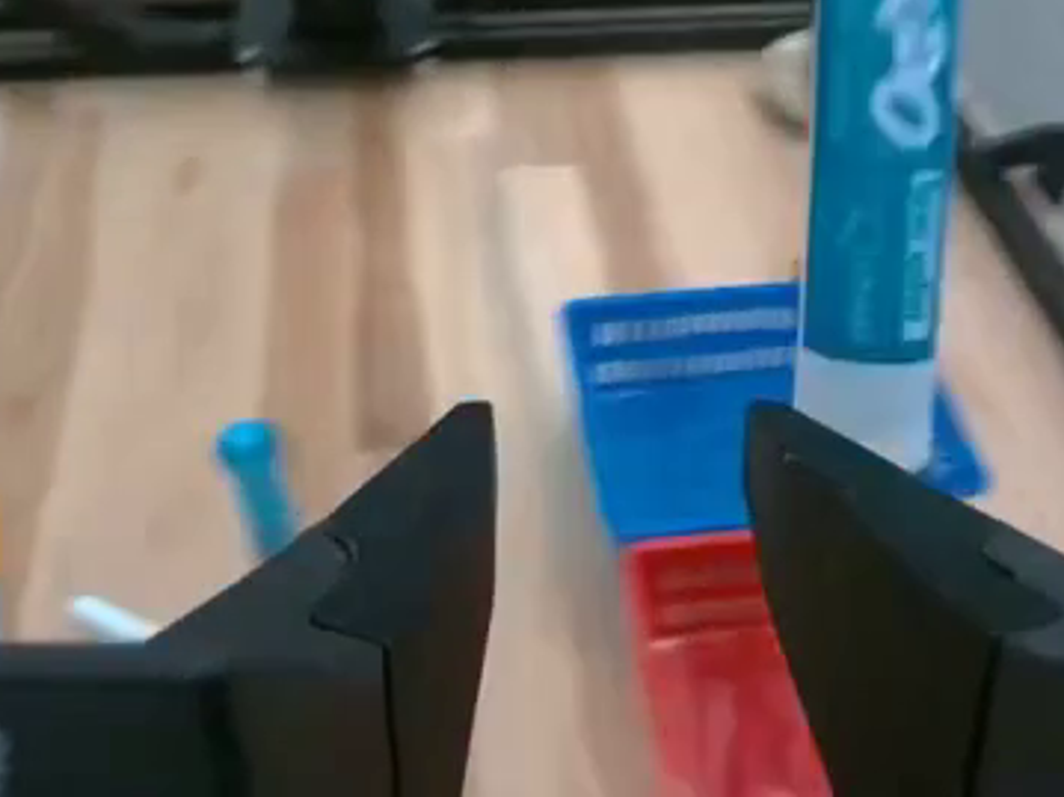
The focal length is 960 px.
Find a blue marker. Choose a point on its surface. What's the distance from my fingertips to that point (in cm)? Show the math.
Where the fingertips would meet: pixel (620, 431), depth: about 10.9 cm
Blue marker: pixel (890, 214), depth: about 11.8 cm
Ahead = object depth - fingertip depth = 11.8 - 10.9 = 0.9 cm
Right of the fingertips: about 3.4 cm
Down from the fingertips: about -2.5 cm
Straight-line distance = sqrt(ahead^2 + right^2 + down^2) = sqrt(0.9^2 + 3.4^2 + (-2.5)^2) = 4.3 cm
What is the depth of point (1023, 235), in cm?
52.7
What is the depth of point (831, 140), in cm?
12.0
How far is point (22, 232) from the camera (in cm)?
51.1
